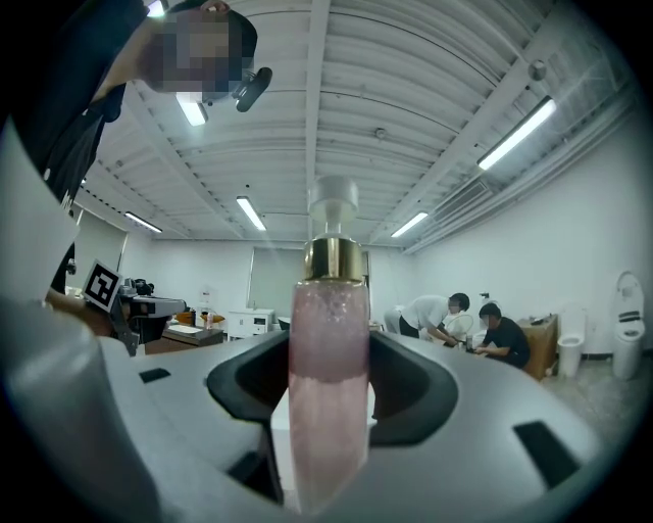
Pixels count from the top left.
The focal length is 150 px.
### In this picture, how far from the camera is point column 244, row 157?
I'd estimate 1.712 metres.

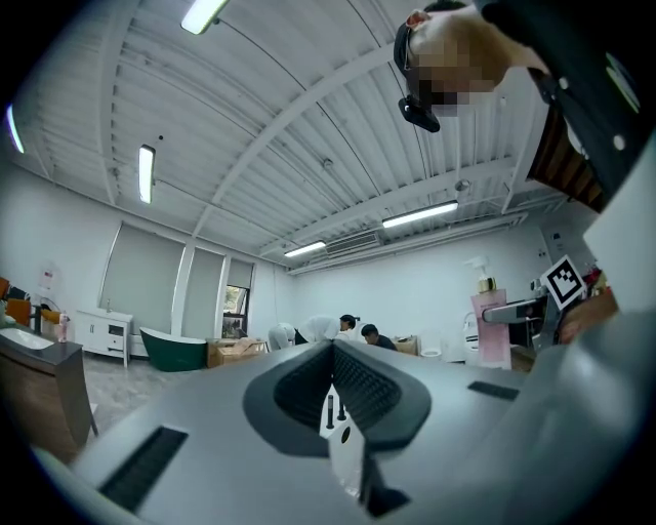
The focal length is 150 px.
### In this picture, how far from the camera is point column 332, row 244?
I'd estimate 3.580 metres.

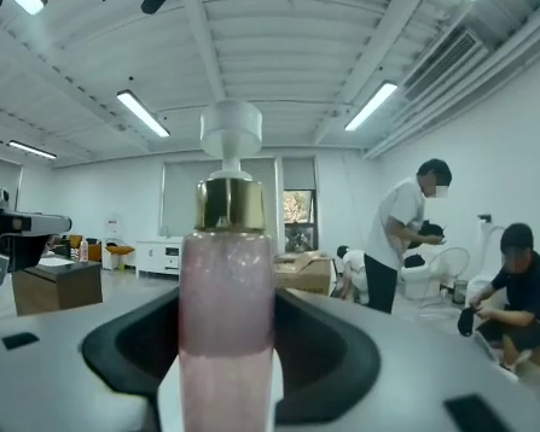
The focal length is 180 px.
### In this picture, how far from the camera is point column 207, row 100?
I'd estimate 2.271 metres.

